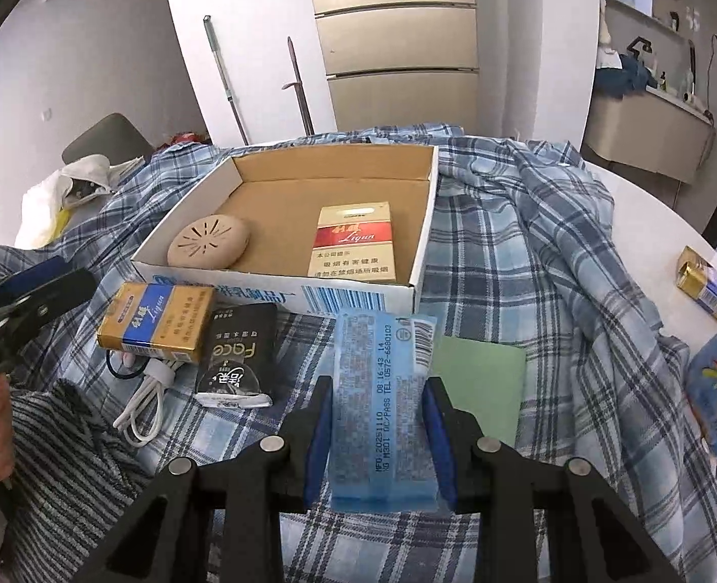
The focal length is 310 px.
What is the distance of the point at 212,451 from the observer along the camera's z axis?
151 mm

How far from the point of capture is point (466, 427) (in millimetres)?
83

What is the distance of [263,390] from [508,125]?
163.3 centimetres

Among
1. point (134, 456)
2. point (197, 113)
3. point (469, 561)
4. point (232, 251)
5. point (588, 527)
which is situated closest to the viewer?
point (588, 527)

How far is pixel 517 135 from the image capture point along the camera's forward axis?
3.844 feet

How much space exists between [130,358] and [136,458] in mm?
79

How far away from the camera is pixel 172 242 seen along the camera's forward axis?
9.95 inches

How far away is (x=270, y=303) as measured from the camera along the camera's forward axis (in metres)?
0.195

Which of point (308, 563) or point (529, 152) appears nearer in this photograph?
point (308, 563)

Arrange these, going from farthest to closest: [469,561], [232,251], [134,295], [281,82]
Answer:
[281,82] > [232,251] > [134,295] > [469,561]

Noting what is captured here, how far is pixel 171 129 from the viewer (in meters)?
2.484

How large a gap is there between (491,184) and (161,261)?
32.2 cm

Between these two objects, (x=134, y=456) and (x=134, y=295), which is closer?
(x=134, y=456)

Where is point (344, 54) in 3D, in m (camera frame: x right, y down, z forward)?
(-0.059, -0.802, 0.829)

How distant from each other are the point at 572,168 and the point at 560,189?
2.44 inches

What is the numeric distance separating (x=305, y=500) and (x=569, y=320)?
18.5cm

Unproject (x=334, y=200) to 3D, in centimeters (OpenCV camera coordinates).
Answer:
(-2.3, -8.8, 29.1)

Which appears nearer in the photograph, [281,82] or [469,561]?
[469,561]

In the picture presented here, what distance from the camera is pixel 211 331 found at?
0.182 metres

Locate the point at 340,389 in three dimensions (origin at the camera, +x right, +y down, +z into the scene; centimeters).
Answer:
(-0.7, 3.5, 10.7)

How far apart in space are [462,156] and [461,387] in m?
0.263

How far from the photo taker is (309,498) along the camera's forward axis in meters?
0.064

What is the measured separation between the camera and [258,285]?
0.188m
